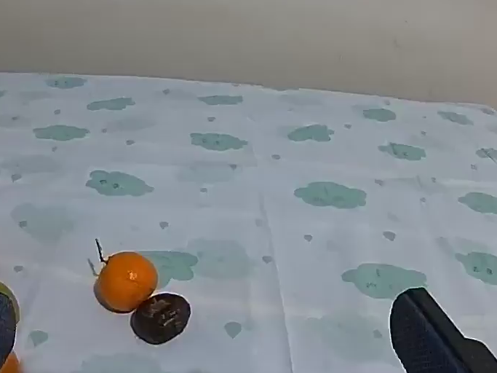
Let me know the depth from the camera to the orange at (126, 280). approx. 27.3 centimeters
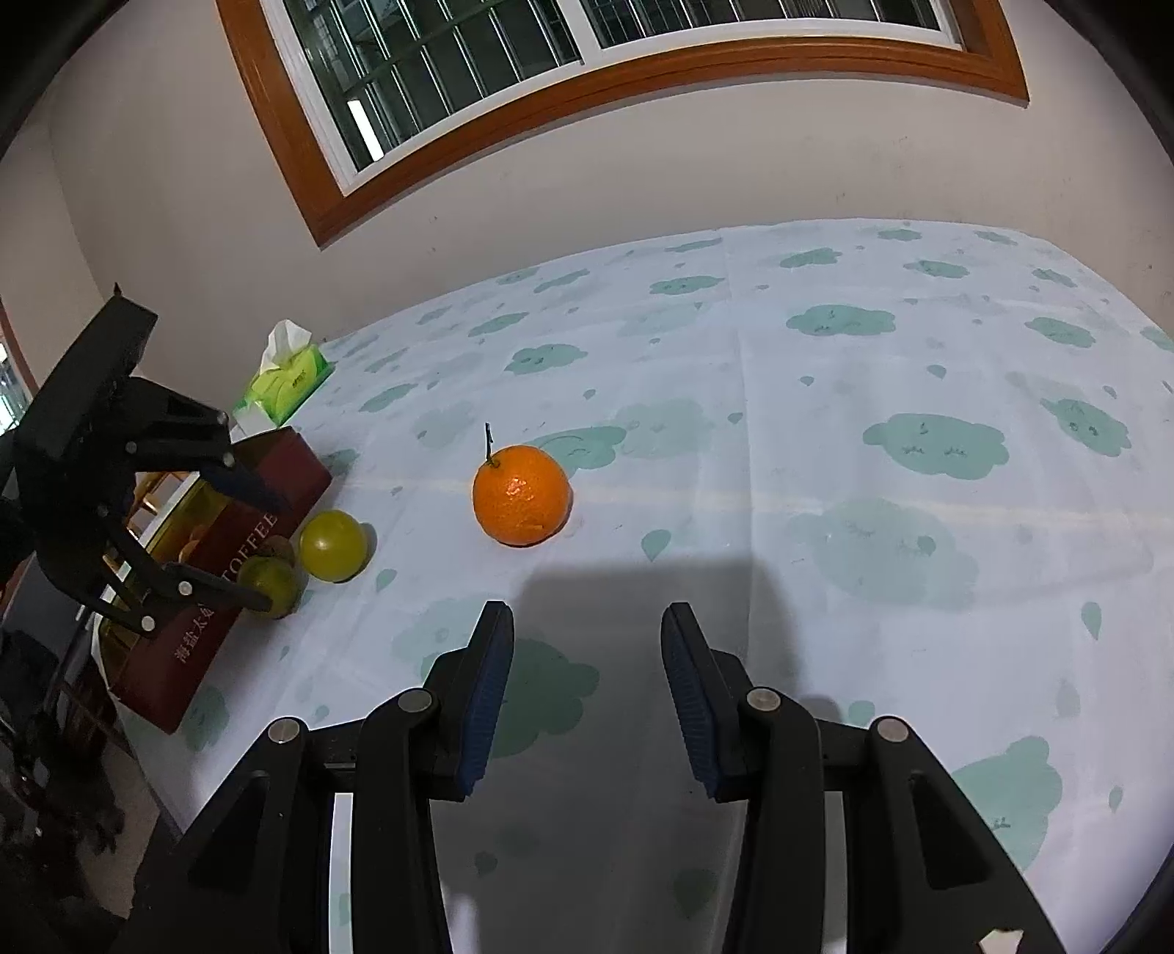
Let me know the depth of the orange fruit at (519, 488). approx. 16.8 centimeters
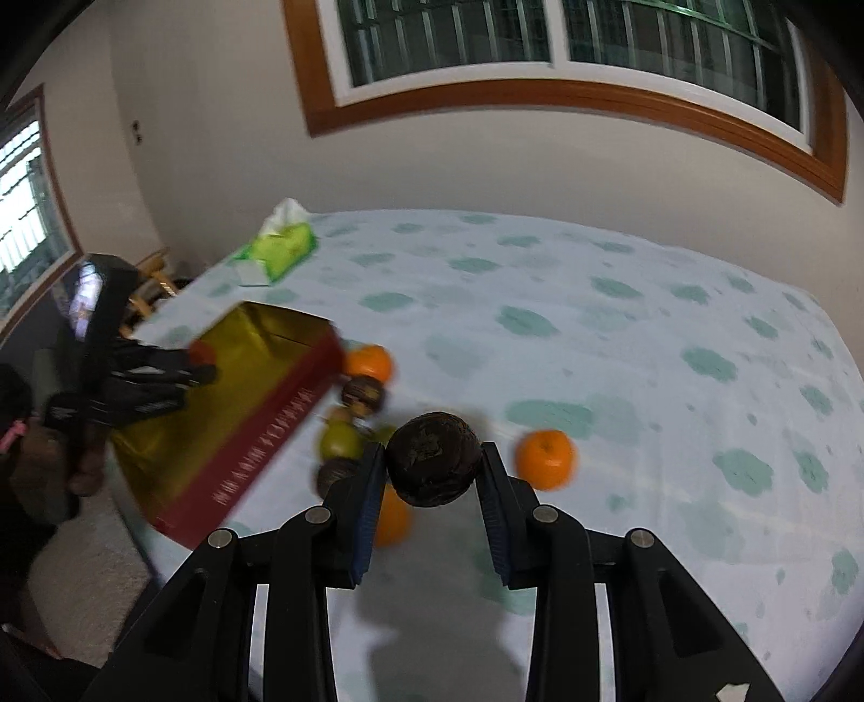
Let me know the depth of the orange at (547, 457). approx. 18.7 centimeters
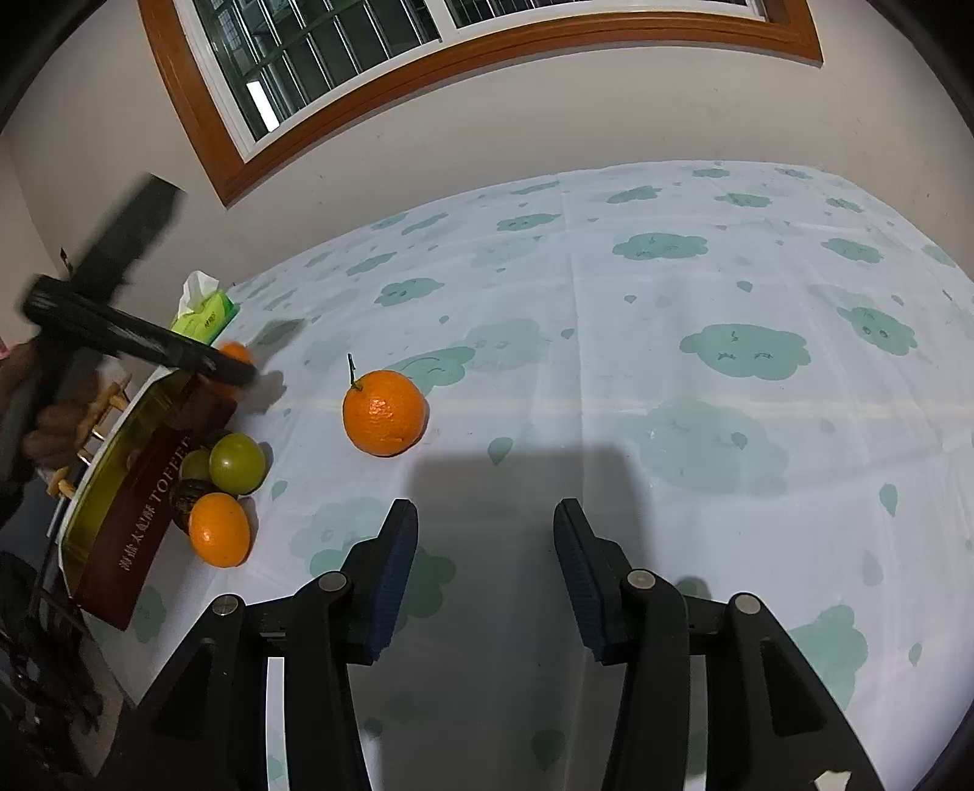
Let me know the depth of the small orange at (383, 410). approx. 15.8 centimeters
